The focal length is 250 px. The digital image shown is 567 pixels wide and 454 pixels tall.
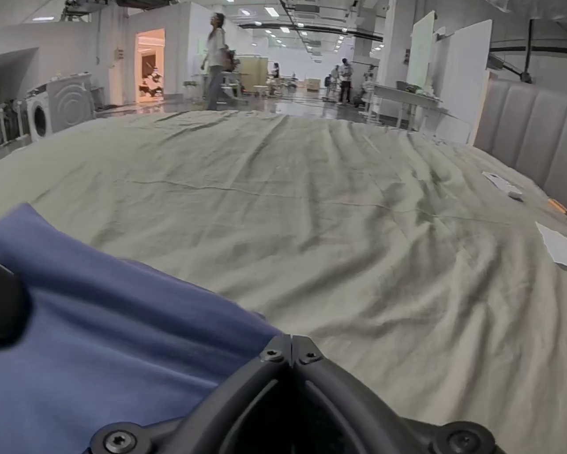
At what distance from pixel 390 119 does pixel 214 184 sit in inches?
212.09

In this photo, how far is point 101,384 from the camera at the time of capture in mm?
97

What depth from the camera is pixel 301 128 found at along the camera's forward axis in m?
0.679

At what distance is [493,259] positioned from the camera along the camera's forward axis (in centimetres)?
21.8

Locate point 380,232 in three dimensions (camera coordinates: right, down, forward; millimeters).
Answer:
(101, 6, 247)

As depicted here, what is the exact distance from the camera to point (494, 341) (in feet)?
0.427

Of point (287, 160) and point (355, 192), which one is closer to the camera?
point (355, 192)

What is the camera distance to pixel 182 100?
5.619m

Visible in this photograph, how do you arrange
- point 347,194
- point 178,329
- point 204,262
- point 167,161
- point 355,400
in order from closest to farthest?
point 355,400
point 178,329
point 204,262
point 347,194
point 167,161

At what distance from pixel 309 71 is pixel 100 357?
7.470 metres

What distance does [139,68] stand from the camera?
565.6 centimetres

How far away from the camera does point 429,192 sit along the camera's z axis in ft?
1.159

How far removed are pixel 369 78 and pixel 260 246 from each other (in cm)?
744.1

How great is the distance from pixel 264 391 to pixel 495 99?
1.227 meters

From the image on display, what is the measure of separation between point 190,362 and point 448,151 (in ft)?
2.861

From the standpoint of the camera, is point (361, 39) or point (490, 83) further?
point (361, 39)

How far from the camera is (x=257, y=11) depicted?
551.5 centimetres

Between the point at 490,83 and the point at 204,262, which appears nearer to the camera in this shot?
the point at 204,262

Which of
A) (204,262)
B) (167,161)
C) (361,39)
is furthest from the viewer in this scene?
(361,39)

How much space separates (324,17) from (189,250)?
8090 millimetres

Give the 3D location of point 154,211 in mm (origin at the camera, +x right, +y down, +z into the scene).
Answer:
(-139, -17, 248)

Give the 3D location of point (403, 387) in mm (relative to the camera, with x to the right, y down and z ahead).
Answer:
(67, 91, 112)

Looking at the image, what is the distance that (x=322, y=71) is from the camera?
238.31 inches
